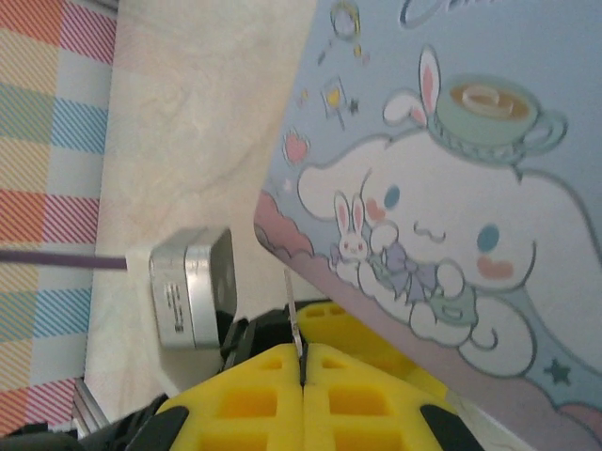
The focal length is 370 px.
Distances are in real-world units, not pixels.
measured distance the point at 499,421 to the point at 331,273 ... 7.2 centimetres.
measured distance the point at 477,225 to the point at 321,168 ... 6.7 centimetres.
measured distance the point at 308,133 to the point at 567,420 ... 12.8 centimetres.
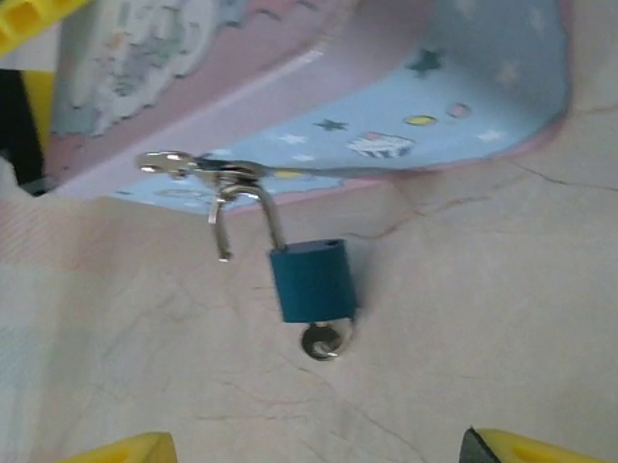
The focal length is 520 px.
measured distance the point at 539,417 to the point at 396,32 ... 9.3 centimetres.
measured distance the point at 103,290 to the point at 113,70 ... 22.0 centimetres.
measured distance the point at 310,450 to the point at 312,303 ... 5.6 centimetres.
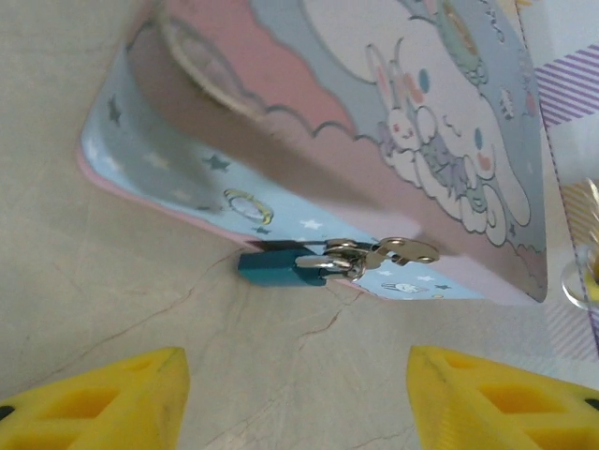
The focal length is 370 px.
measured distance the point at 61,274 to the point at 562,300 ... 47.7 centimetres.
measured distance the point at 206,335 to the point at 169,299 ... 1.9 centimetres.
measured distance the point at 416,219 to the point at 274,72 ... 5.1 centimetres.
